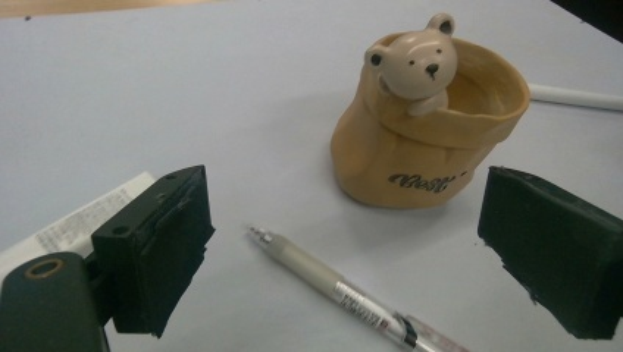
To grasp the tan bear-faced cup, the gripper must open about 7.4 cm.
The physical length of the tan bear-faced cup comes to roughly 10.5 cm.
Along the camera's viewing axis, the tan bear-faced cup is 13.1 cm out.
